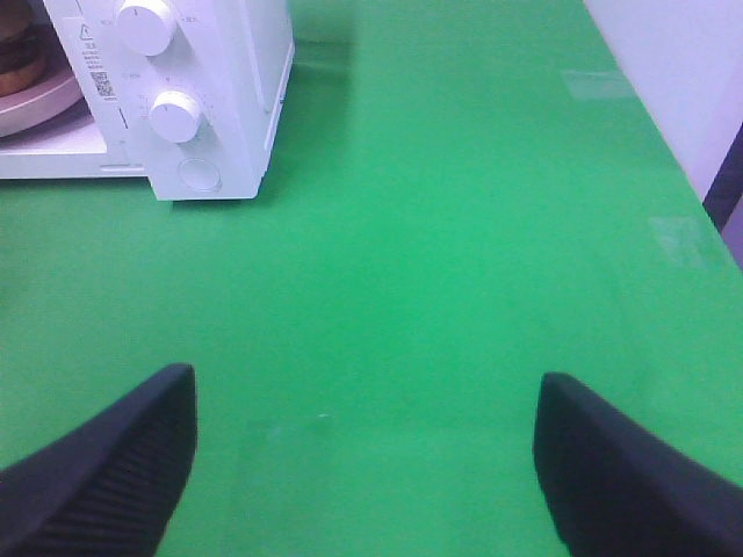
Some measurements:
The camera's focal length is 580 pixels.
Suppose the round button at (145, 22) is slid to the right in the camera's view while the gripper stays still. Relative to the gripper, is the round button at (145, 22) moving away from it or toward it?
toward it
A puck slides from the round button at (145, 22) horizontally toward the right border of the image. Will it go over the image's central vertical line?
yes
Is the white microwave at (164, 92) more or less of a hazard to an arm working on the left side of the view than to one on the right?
more
